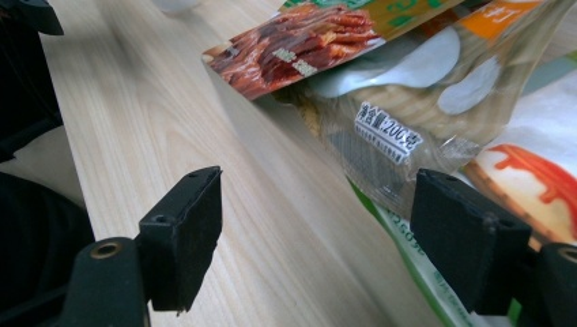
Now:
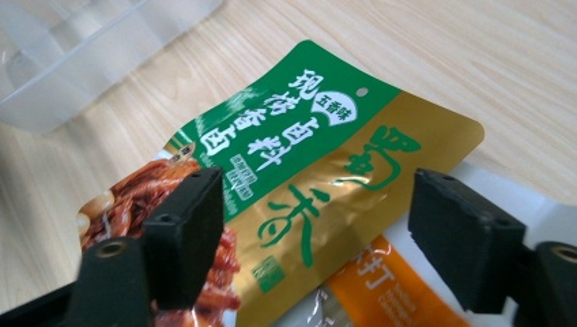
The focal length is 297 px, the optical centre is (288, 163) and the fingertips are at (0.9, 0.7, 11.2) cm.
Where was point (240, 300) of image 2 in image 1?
[380, 35]
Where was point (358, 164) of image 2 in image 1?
out of view
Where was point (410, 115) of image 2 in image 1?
out of view
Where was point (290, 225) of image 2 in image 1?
[415, 2]
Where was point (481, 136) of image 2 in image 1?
out of view
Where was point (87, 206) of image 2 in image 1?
[210, 51]
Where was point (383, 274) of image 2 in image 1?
[507, 14]
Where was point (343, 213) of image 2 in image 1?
out of view
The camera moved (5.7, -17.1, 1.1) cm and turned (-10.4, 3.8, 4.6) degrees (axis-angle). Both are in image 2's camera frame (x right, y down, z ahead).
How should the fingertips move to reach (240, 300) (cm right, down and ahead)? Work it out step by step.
Same point in image 1: (380, 35)
Lens distortion: small
Corrected for the turn = (380, 35) rotated by (10.4, -3.8, -4.6) degrees = (354, -39)
Disparity in y = -39 - 300 = -339 px
Pixels from centre = -39 - 163 = -202 px
Depth = (focal length * move down - pixels from centre * move ahead) / disparity = (297 * (-17.1) - (-202) * 1.1) / (-339) = (-5078.7 - (-222.2)) / (-339) = -4856.5 / (-339) = 14.3 cm
Right of the camera = (x - centre x) * depth / focal length = (240 - 288) * 14.3 / 297 = -2.3 cm
Down from the camera = (y - centre y) * depth / focal length = (300 - 163) * 14.3 / 297 = 6.6 cm
From the fingertips = (right, down, depth) - fingertips = (-2.3, 6.6, 14.3) - (0.9, 0.7, 11.2) = (-3.2, 5.9, 3.1) cm
Is that point where the fingertips would close? no
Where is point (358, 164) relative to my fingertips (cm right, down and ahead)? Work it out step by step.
Same point in image 1: out of view, so can't triangulate
Estimated depth ≈ 16.4 cm
Right of the camera = (x - centre x) * depth / focal length = (358 - 288) * 16.4 / 297 = 3.9 cm
Down from the camera = (y - centre y) * depth / focal length = (164 - 163) * 16.4 / 297 = 0.1 cm
From the fingertips = (right, down, depth) - fingertips = (3.9, 0.1, 16.4) - (0.9, 0.7, 11.2) = (3.0, -0.6, 5.2) cm
Is that point where the fingertips would close? no
